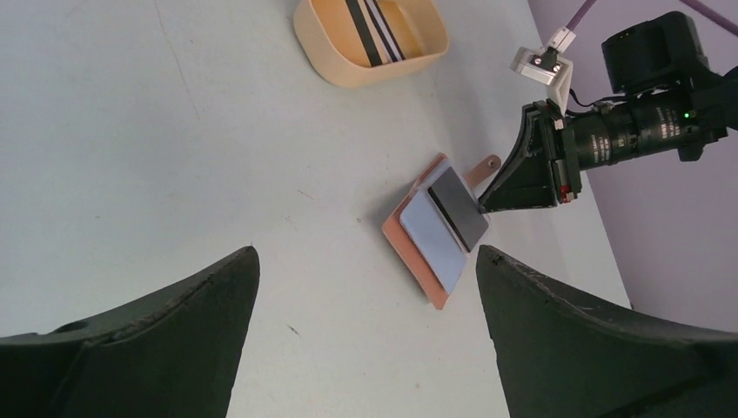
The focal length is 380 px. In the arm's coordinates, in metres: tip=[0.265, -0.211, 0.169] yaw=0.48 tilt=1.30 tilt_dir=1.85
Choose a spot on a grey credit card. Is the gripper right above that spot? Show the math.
Grey credit card: at (452, 198)
Going straight down, the gripper lands at: (240, 299)
Error right in the picture ≈ 0.209 m
Error up in the picture ≈ 0.120 m
Picture right, in the arm's axes = (cos(yaw), sin(yaw)) = (cos(0.48), sin(0.48)) = (0.887, 0.462)
Picture up, in the arm's axes = (-sin(yaw), cos(yaw)) = (-0.462, 0.887)
Move = error right × picture right + error up × picture up = 0.209 × (0.887, 0.462) + 0.120 × (-0.462, 0.887) = (0.130, 0.203) m
Target = tip + move = (0.265, -0.211) + (0.130, 0.203) = (0.395, -0.008) m
Length of the move = √(0.130² + 0.203²) = 0.241 m
Lined up (within 0.02 m)? 0.241 ≥ 0.02, so no
